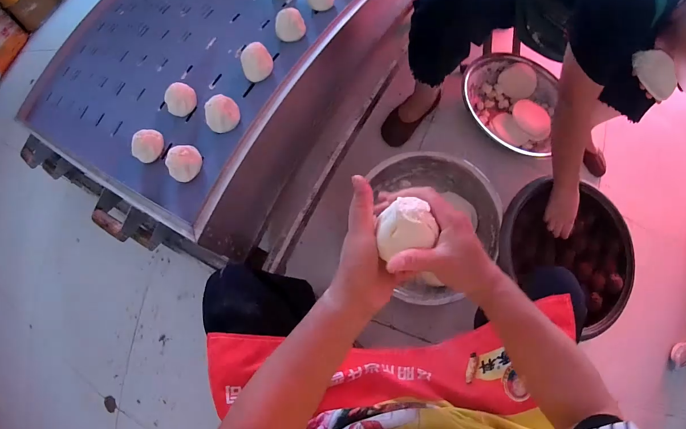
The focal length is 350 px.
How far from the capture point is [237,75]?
0.679m

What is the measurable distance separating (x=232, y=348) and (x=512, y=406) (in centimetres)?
40.7

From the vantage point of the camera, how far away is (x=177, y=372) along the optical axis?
821 millimetres

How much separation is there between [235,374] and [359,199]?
30.3 cm

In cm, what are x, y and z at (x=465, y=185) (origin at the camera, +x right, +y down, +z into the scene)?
(32.0, -8.2, 89.1)

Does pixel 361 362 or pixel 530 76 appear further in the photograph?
pixel 530 76

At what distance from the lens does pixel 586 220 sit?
832 millimetres

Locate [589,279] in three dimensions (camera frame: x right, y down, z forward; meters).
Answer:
(0.658, 0.159, 0.764)

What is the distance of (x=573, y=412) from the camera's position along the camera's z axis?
0.257m

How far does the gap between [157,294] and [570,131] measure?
1099mm

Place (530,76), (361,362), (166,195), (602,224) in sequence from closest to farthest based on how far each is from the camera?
(361,362) → (166,195) → (602,224) → (530,76)

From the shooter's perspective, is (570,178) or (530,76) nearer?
(570,178)

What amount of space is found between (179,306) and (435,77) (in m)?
0.862

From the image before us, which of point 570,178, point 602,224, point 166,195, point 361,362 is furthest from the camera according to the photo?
point 602,224

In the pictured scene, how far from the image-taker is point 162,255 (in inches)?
35.53

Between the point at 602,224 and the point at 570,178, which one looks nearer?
the point at 570,178

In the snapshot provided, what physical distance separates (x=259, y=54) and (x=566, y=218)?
0.778 m

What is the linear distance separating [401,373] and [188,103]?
63.6cm

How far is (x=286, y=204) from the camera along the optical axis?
0.741 meters

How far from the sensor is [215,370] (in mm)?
438

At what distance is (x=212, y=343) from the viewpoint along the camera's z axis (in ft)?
1.475

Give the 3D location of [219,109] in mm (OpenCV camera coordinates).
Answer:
(-224, -190, 584)

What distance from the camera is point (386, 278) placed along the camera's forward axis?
35.8cm
